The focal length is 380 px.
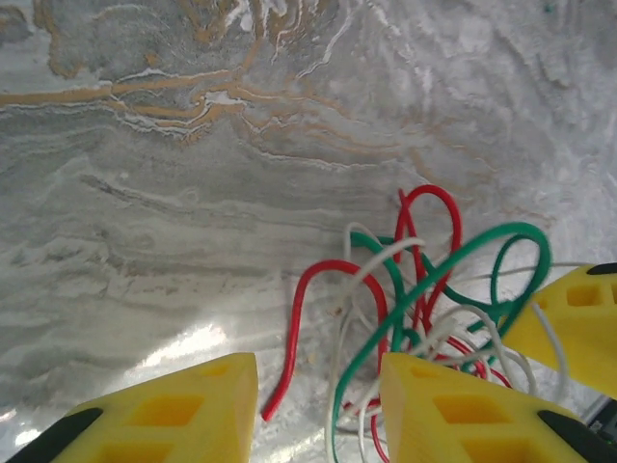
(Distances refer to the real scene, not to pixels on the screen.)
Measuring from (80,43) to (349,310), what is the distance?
0.112 metres

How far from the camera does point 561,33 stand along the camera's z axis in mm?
199

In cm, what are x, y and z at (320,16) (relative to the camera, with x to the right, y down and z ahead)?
(0.2, -6.5, 11.4)

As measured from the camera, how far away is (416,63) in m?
0.140

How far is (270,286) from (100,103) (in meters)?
0.067

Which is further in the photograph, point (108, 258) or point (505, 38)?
point (505, 38)

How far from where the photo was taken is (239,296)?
11.4 cm

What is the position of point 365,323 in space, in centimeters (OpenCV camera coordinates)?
(2.0, 3.5, 14.6)

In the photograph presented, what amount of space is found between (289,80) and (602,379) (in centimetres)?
14.5

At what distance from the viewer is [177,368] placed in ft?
0.348

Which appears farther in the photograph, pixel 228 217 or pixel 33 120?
pixel 228 217

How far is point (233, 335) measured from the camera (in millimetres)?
115

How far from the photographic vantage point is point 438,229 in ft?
0.539

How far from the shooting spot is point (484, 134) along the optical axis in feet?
0.567

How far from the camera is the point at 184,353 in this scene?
0.106 meters

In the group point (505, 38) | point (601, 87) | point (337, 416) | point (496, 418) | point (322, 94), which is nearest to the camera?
point (496, 418)

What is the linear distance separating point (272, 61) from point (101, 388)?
0.099 m
